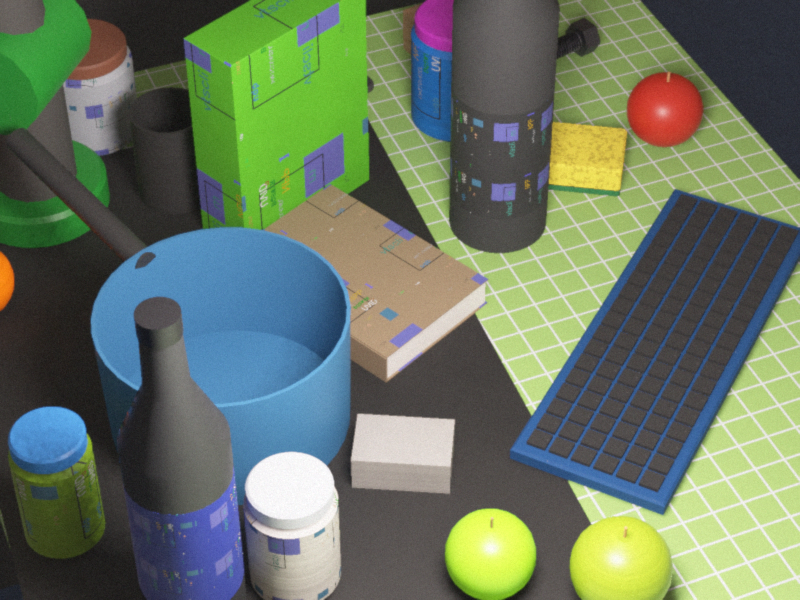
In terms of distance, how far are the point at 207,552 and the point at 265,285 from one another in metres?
0.322

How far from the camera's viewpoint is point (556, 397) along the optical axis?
1523mm

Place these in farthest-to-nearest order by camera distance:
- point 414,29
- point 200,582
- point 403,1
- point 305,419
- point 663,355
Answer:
point 403,1
point 414,29
point 663,355
point 305,419
point 200,582

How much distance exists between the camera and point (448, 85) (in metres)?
1.734

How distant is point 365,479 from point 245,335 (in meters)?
0.197

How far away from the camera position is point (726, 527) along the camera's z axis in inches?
56.80

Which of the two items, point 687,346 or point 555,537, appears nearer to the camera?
point 555,537

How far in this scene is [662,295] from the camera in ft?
5.268

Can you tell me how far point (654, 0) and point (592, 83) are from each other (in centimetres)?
177.6

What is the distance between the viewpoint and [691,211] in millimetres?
1690

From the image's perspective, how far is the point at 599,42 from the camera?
187.4 centimetres

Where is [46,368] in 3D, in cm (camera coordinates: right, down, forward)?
(-29.5, 5.7, 157.0)

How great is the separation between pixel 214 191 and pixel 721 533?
0.531 meters

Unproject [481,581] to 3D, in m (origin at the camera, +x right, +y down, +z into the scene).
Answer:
(0.059, 0.203, 1.356)

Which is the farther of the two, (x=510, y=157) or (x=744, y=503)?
(x=510, y=157)

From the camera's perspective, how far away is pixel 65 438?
1.361m

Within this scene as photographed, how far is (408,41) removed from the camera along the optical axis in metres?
1.880
